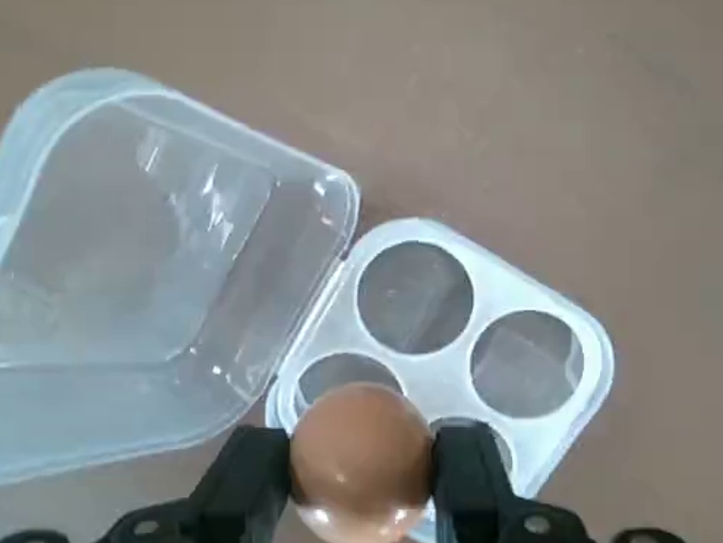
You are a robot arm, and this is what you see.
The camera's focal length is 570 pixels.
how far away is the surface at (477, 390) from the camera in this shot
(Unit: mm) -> About 221 mm.
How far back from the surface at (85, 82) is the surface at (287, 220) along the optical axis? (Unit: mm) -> The surface at (287, 220) is farther by 73 mm.
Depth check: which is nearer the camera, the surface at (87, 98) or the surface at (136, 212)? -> The surface at (87, 98), it seems.
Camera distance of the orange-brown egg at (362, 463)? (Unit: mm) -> 123 mm.
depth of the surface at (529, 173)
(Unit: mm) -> 215 mm.
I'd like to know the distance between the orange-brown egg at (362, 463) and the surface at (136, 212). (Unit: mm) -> About 85 mm.
